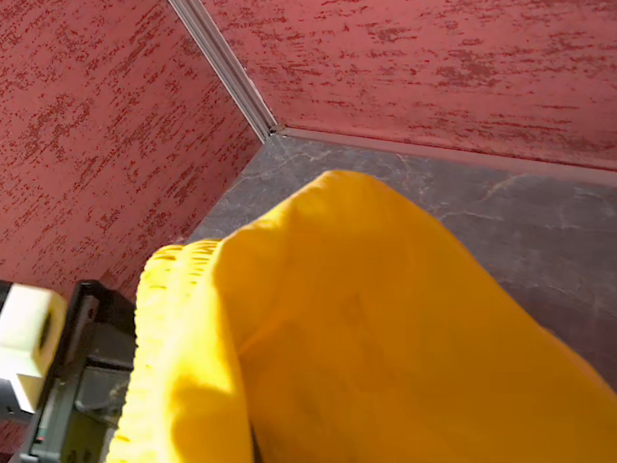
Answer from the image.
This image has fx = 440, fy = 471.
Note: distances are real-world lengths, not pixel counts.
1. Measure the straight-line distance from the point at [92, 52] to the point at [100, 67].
0.026m
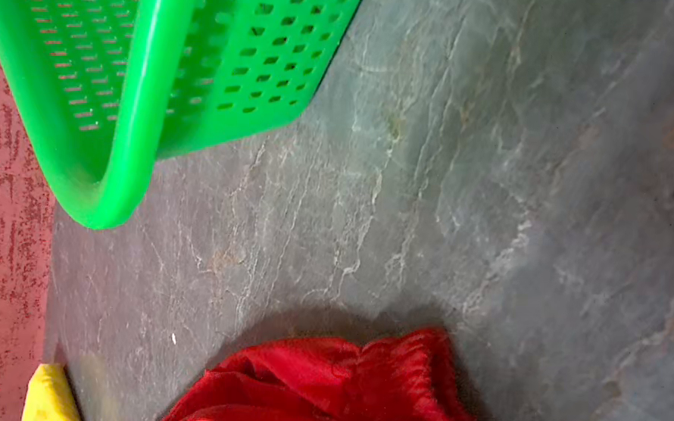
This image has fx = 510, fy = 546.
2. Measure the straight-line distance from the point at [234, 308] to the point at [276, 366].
0.068m
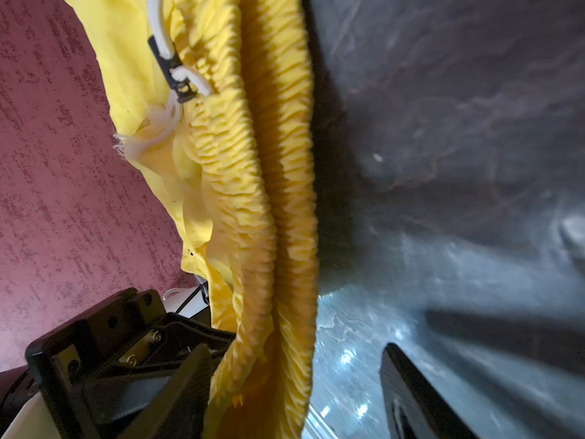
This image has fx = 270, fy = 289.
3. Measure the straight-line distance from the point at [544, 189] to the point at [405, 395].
0.057m
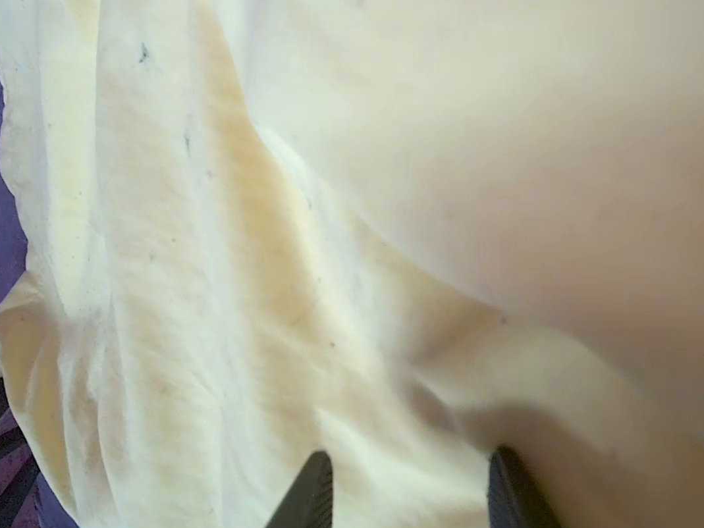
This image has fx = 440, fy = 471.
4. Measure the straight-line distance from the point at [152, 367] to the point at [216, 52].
0.116m
